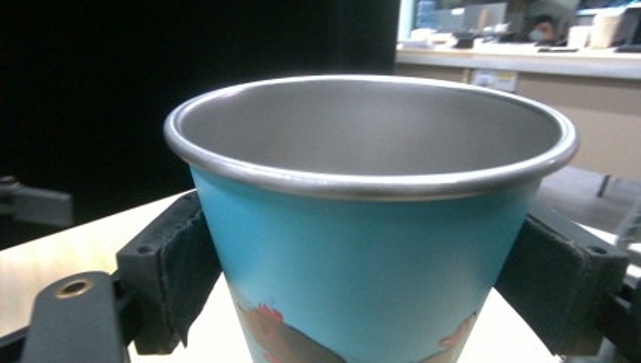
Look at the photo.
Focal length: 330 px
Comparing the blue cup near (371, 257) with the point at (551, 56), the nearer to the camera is the blue cup near (371, 257).
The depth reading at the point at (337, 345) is 63 mm.
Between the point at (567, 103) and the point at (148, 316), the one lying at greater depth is the point at (567, 103).
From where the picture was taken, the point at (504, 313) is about 257 mm away.
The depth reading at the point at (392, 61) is 1327 mm.
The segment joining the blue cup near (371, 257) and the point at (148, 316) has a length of 49 mm.
